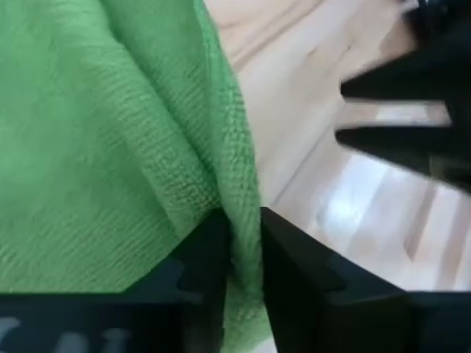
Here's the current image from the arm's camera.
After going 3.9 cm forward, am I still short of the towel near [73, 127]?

no

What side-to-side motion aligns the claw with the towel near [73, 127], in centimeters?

5.8 cm to the left

